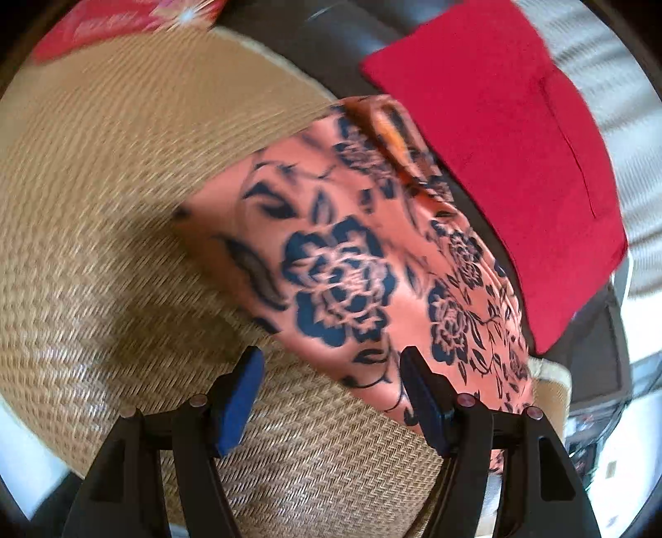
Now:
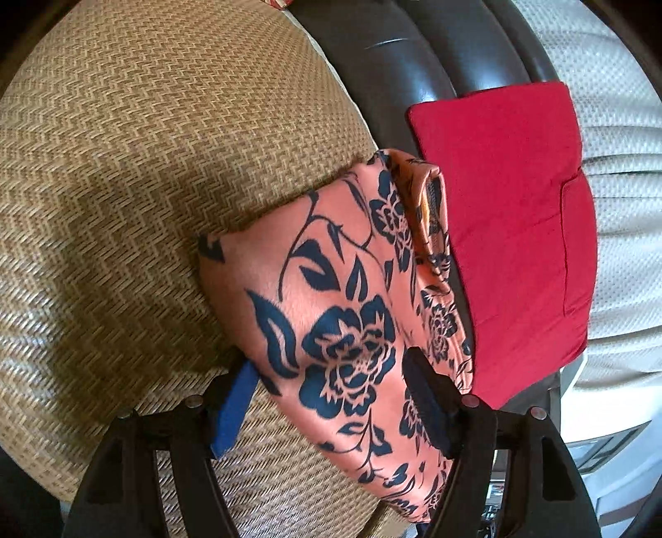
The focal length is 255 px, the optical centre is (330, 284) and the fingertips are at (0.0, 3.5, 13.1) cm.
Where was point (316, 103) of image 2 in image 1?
[265, 89]
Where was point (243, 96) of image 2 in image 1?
[193, 107]
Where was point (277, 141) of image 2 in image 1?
[229, 128]
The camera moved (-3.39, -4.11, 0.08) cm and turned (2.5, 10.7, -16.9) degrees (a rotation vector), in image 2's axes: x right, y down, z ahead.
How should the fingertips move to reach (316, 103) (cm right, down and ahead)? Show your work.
Same point in image 1: (265, 89)
Lens distortion: significant, but it mostly cancels in the depth
Corrected for the turn = (265, 89) rotated by (-2.5, -10.7, 16.9) degrees = (276, 81)
Parallax in x = 276 - 316 = -40 px
Pixels from centre = 276 - 330 = -54 px
Depth = (focal length × move right - pixels from centre × move ahead) / parallax = (255 × (-3.39) - (-54) × 0.08) / (-40) = (-864.45 - (-4.32)) / (-40) = -860.13 / (-40) = 21.5 cm
Right of the camera ≈ -1.4 cm
Down from the camera ≈ -18.7 cm
Offset = (right, down, depth) - fingertips = (-1.4, -18.7, 21.5) - (0.0, 3.5, 13.1) = (-1.4, -22.2, 8.4) cm
Between the fingers? no
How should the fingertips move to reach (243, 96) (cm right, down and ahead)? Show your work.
Same point in image 1: (193, 107)
Lens distortion: too large to triangulate
Depth by eye ≈ 14.0 cm
Right of the camera ≈ -6.3 cm
Down from the camera ≈ -13.6 cm
Offset = (right, down, depth) - fingertips = (-6.3, -13.6, 14.0) - (0.0, 3.5, 13.1) = (-6.3, -17.1, 0.9) cm
Between the fingers? no
